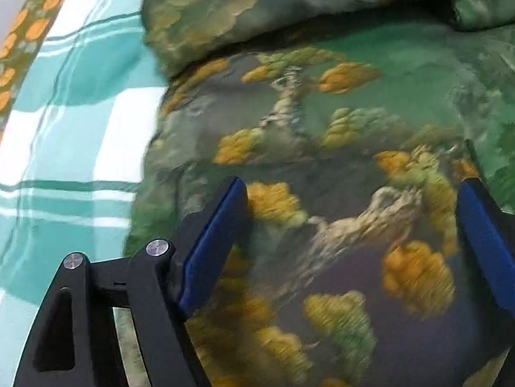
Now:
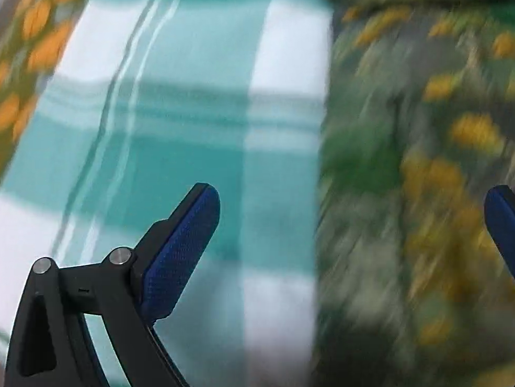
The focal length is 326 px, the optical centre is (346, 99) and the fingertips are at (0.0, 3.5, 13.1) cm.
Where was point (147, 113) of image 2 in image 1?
[40, 202]
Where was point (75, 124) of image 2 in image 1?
[2, 214]
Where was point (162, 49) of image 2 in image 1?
[51, 146]
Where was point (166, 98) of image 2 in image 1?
[50, 189]
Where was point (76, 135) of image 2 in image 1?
[3, 222]
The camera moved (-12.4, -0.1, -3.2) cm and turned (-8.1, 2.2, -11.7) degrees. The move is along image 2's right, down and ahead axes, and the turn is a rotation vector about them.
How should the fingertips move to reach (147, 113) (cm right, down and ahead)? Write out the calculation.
In image 1: (40, 202)
Lens distortion: too large to triangulate
Estimated depth: about 18.7 cm
Right of the camera: about -13.2 cm
Down from the camera: about 0.9 cm
Offset = (right, down, depth) - fingertips = (-13.2, 0.9, 18.7) - (0.0, 3.5, 13.1) = (-13.2, -2.6, 5.6) cm
Is that point where the fingertips would close? no
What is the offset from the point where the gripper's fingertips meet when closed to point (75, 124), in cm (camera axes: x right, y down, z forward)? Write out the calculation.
In image 1: (2, 214)
Lens distortion: too large to triangulate
Estimated depth: about 16.8 cm
Right of the camera: about -18.9 cm
Down from the camera: about 1.8 cm
Offset = (right, down, depth) - fingertips = (-18.9, 1.8, 16.8) - (0.0, 3.5, 13.1) = (-18.9, -1.7, 3.7) cm
Is that point where the fingertips would close? no
